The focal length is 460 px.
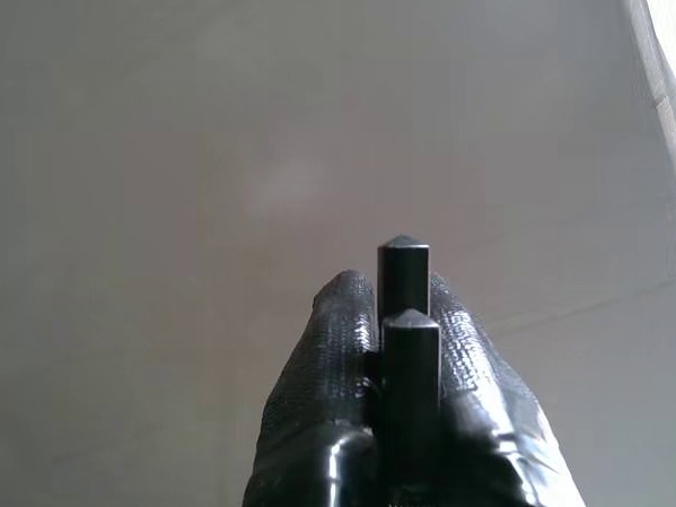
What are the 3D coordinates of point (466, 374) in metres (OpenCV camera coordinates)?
(0.018, 0.017, 0.066)

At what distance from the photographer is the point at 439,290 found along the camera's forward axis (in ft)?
0.28

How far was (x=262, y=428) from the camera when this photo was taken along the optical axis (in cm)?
6.6

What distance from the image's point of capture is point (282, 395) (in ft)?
0.22

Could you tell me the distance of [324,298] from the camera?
0.279 feet

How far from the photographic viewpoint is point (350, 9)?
19.6 centimetres

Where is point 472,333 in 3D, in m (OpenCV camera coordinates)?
(0.022, 0.013, 0.074)

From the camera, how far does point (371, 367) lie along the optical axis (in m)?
0.07

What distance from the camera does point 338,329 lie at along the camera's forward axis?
2.90 inches

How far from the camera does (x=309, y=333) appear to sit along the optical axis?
0.247 feet

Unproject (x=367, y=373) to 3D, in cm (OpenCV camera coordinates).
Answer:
(0.4, 1.7, 6.7)

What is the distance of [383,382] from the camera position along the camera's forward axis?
0.06 m
